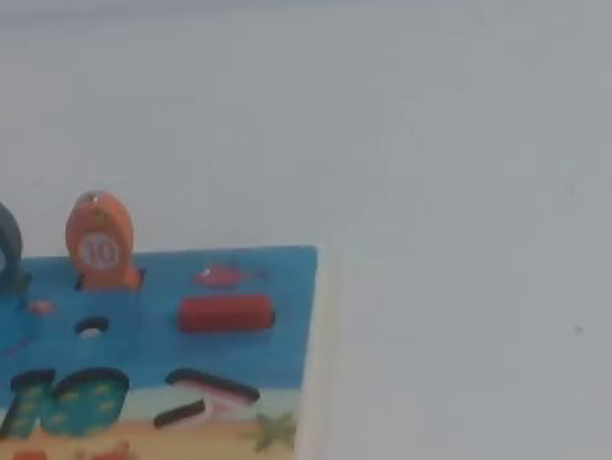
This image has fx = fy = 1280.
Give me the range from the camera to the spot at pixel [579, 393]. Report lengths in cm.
Close to 39.1 centimeters.

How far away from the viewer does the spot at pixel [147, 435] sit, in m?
It's roughly 0.388 meters from the lens.

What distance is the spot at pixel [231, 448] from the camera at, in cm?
Maybe 38.0 centimeters.

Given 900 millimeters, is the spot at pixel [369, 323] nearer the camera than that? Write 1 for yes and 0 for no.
1

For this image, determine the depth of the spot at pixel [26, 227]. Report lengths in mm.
Looks like 519 millimeters.

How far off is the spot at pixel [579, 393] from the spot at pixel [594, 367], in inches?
It's about 0.6 inches.

